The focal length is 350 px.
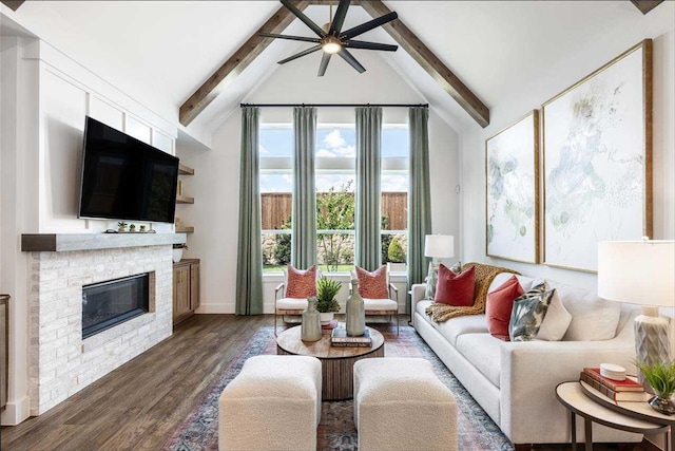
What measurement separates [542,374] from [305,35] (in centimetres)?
533

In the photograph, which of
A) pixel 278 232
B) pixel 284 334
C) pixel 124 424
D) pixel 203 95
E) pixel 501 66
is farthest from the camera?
pixel 278 232

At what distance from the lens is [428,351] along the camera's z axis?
3875 mm

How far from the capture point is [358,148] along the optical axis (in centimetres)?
567

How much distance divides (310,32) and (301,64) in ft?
1.71

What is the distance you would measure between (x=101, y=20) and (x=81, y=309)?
2.39m

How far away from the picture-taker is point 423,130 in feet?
18.6

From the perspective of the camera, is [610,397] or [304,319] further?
[304,319]

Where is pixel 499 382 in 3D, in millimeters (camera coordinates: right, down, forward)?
(1062, 1031, 2312)

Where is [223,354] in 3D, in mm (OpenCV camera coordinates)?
(-1234, 1387, 3801)

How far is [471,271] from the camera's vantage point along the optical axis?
157 inches

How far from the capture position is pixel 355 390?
7.62 feet

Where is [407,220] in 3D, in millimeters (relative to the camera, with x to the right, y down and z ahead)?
(1138, -86, 5719)

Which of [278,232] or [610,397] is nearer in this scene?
[610,397]

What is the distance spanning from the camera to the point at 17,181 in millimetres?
2529

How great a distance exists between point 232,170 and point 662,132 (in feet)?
16.9

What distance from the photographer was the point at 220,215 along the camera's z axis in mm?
5703

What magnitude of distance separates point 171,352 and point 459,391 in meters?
2.99

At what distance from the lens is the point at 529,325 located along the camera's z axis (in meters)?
2.44

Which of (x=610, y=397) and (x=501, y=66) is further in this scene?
(x=501, y=66)

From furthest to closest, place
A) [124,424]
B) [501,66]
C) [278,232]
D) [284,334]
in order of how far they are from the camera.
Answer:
[278,232]
[501,66]
[284,334]
[124,424]

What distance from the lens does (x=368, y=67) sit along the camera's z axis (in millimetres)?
5793

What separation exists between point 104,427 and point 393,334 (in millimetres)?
3139
